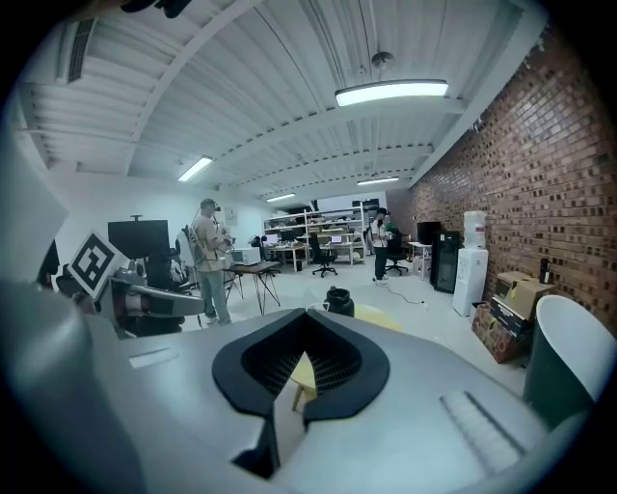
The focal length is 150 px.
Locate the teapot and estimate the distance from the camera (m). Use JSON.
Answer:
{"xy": [337, 300], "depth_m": 0.529}

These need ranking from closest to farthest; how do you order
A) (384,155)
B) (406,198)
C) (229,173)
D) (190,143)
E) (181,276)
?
(190,143) < (181,276) < (384,155) < (229,173) < (406,198)

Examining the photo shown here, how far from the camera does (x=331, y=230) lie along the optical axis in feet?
15.70

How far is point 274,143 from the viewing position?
2168 mm

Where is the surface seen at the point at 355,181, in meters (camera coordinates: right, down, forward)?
(1.608, -2.125, 4.686)

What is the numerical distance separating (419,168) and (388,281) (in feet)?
10.32

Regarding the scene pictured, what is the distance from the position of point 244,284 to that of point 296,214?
113.49 inches

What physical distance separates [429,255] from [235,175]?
513.5 cm

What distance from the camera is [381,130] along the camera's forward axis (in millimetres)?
2114

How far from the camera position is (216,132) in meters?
1.82

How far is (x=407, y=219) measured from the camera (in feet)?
14.90

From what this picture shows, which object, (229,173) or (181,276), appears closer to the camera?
(181,276)

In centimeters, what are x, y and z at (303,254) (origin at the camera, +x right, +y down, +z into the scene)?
(-19.3, 38.2, 514.4)

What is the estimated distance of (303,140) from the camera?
2.44 m

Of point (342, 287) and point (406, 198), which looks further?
point (406, 198)

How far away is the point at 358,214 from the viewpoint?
486.2 centimetres

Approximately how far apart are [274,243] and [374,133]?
14.065 feet

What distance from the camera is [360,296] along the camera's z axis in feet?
7.85
